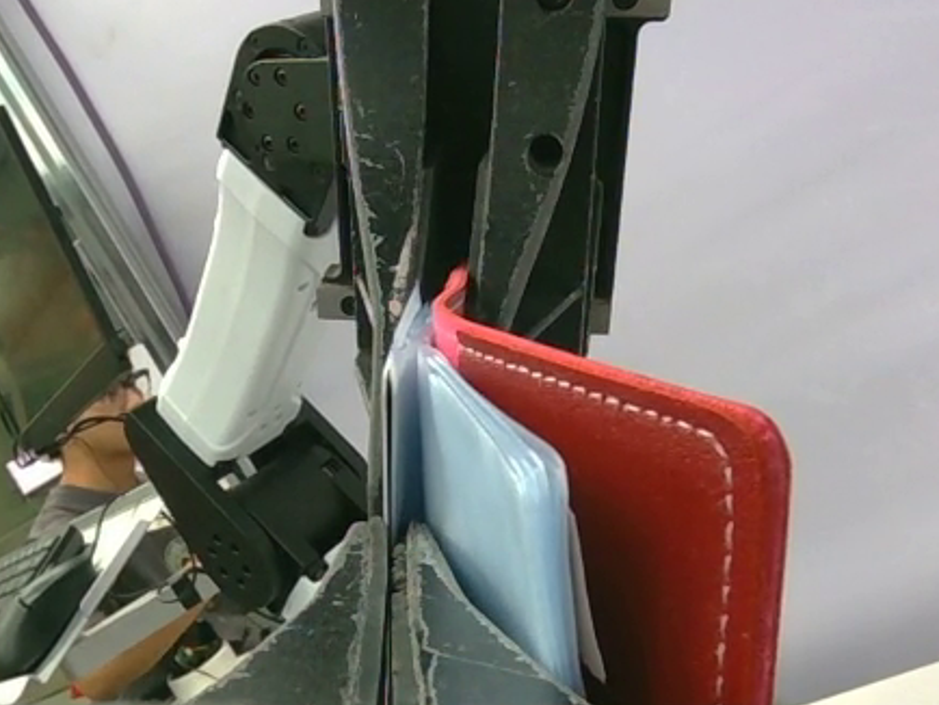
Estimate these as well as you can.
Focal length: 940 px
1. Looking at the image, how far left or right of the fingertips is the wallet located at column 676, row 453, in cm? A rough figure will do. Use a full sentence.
The lateral move that lines the hand up with the wallet located at column 676, row 453 is 4 cm right.
